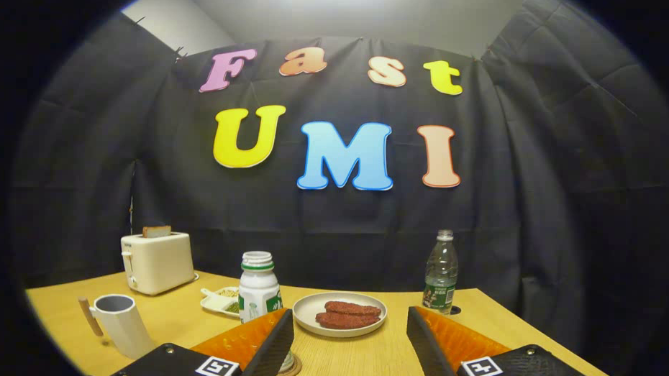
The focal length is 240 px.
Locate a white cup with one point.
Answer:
[121,321]

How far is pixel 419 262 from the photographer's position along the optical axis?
786mm

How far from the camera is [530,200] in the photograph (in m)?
0.680

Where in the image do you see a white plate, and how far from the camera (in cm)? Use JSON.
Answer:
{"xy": [313, 318], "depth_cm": 43.4}

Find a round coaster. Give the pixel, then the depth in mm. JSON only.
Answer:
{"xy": [289, 368], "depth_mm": 243}

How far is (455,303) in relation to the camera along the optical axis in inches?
19.13

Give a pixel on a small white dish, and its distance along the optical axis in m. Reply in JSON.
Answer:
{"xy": [219, 301], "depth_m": 0.421}

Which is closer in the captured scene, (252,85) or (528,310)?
(528,310)

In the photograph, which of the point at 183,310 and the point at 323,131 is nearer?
the point at 183,310

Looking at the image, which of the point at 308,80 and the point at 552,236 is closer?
the point at 552,236

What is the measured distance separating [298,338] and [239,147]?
819 mm

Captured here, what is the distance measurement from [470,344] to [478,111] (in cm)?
112.1

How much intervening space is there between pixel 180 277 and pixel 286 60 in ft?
3.683

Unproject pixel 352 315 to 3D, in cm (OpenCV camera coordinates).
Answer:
(3.3, 31.2, 43.4)

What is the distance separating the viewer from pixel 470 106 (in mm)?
899

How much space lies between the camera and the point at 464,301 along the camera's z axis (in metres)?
0.488

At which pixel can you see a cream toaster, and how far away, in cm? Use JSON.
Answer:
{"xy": [157, 262], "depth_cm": 44.1}

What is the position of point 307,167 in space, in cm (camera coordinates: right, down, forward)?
(-10.1, -9.1, 87.5)

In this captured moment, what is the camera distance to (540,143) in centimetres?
64.9

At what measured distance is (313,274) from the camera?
2.623 feet

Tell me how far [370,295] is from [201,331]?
0.469 meters

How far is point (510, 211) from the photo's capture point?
73.5 cm

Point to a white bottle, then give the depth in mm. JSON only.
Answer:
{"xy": [258, 285], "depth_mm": 241}
